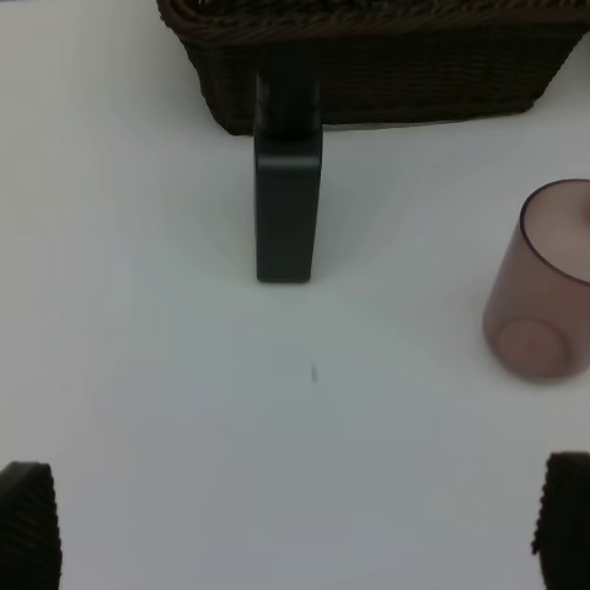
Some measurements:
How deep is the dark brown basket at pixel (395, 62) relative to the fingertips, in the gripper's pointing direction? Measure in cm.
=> About 39.8 centimeters, forward only.
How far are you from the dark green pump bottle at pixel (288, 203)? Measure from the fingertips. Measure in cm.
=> Something like 27.3 centimeters.
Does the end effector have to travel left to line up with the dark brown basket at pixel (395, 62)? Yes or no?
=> No
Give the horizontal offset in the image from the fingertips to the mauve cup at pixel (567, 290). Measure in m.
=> 0.130 meters to the right to line up with the mauve cup at pixel (567, 290).
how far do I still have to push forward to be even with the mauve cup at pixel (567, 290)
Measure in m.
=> Approximately 0.215 meters.
